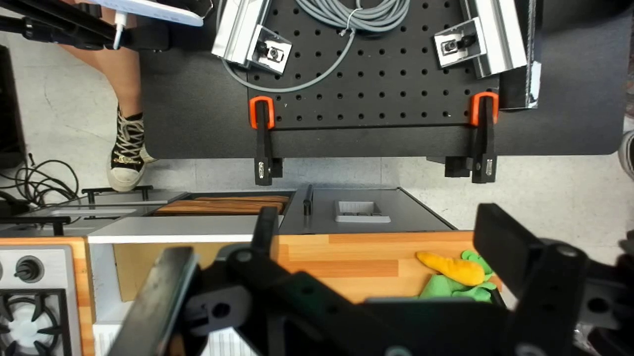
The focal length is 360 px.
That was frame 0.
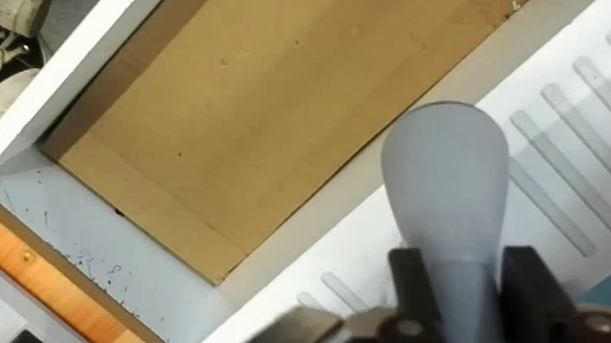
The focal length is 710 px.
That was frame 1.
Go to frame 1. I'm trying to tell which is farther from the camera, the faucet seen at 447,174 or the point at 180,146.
the point at 180,146
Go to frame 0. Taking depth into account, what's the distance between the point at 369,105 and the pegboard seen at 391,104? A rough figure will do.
3 centimetres
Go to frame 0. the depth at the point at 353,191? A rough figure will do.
105 centimetres
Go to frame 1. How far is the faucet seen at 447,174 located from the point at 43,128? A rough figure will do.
35 centimetres
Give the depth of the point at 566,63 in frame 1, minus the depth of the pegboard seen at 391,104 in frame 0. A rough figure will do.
-12 centimetres
